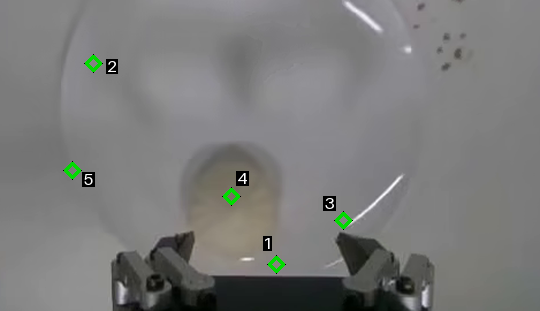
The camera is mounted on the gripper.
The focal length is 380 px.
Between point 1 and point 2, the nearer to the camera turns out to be point 2.
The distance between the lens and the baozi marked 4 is 33.6 cm.
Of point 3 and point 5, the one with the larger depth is point 3.
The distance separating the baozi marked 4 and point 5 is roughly 13.8 cm.
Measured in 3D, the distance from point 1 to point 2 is 23.6 cm.
